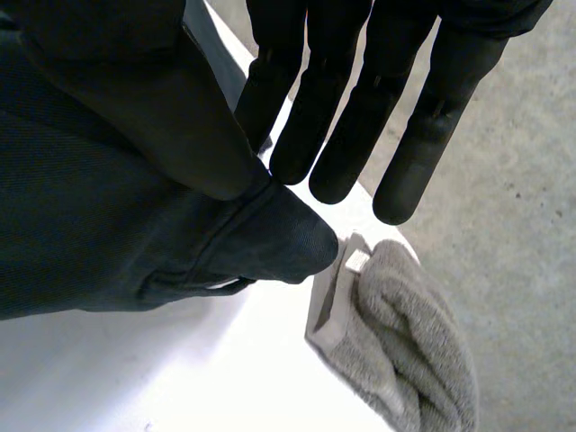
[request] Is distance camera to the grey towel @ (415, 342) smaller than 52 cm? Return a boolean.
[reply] True
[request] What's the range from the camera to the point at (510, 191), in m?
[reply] 0.632 m
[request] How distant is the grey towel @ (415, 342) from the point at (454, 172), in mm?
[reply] 424 mm
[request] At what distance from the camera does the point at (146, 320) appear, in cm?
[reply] 20.5 cm
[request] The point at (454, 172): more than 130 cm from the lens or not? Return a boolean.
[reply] False
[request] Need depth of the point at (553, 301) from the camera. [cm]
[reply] 67.9 cm
